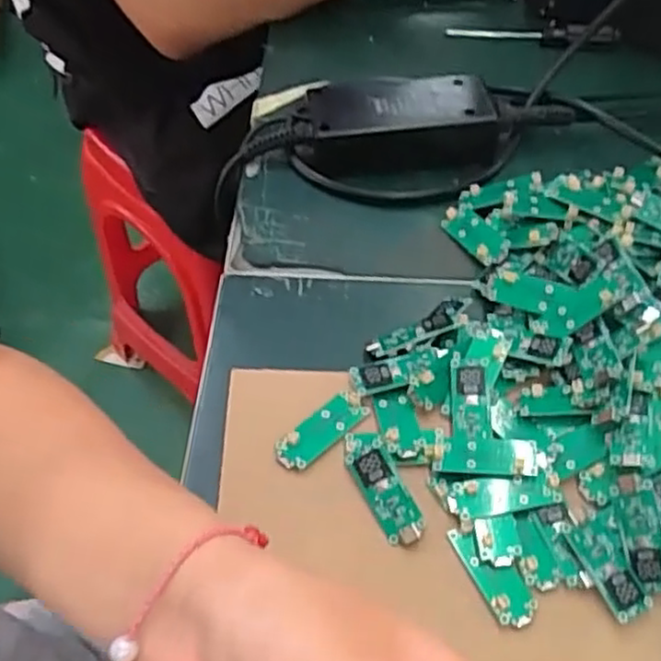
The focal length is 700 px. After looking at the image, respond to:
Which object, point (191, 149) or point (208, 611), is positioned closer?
point (208, 611)

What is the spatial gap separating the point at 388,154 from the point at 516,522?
25.4cm

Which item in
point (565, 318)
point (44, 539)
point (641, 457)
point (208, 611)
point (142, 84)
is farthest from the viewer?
point (142, 84)

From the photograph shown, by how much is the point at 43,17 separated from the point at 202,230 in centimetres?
23.5

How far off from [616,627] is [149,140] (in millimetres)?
686

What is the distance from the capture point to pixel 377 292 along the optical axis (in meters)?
0.409

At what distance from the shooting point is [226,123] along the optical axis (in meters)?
0.752

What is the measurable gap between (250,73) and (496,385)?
50.1 centimetres

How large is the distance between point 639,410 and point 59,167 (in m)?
1.705

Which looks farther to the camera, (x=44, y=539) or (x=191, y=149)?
(x=191, y=149)

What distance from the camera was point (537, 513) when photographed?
30.4cm

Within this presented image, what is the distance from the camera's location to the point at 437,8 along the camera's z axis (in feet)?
1.922

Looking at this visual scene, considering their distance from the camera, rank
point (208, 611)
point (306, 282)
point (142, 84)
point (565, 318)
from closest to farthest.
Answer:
point (208, 611) < point (565, 318) < point (306, 282) < point (142, 84)

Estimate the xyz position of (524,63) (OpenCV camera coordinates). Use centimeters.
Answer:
(15.0, -19.4, 55.4)

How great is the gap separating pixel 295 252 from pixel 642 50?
1.057 ft

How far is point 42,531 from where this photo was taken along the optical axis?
0.241 m

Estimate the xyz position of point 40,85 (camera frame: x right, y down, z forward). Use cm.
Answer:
(-60.9, -50.4, 171.1)

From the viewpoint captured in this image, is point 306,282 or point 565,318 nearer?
point 565,318

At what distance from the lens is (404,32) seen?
1.875ft

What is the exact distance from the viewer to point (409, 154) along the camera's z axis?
1.519 feet

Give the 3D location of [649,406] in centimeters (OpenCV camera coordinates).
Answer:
(15.4, 3.8, 32.0)

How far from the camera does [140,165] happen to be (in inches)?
32.72

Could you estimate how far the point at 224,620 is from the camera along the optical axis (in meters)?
0.181
